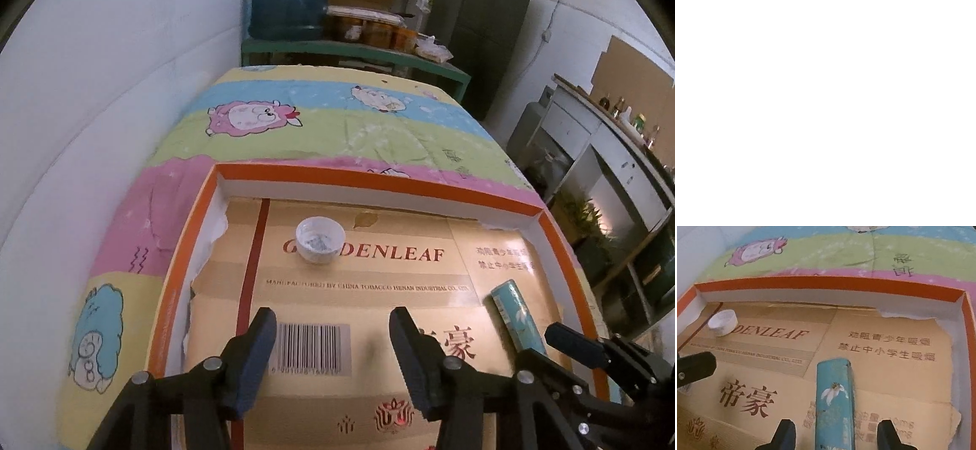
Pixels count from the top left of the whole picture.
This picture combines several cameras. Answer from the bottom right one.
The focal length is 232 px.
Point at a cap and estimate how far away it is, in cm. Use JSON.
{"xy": [723, 321], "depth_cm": 20.6}
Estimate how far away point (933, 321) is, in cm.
18.1
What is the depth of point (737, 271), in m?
0.310
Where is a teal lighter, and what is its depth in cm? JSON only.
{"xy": [836, 422], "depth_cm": 12.7}
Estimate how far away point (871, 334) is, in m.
0.183
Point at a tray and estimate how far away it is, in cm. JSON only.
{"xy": [973, 349], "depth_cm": 12.9}
